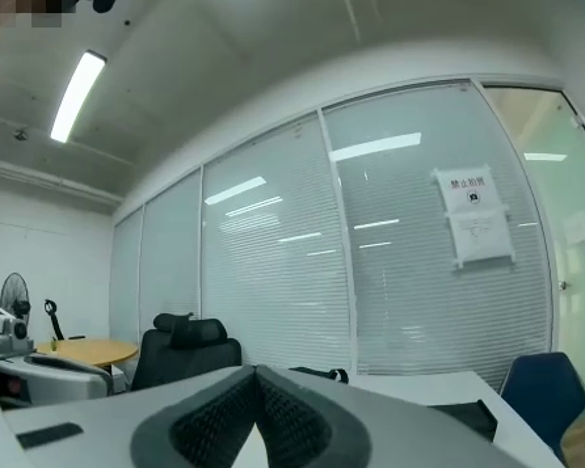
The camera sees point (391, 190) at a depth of 101.4 cm.
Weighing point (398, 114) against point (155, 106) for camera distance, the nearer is point (398, 114).
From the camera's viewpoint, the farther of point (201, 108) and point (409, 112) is point (201, 108).
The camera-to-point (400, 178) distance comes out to 101.0 cm.
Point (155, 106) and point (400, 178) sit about 287.3 cm from each other.
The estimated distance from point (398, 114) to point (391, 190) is 51.3 cm.
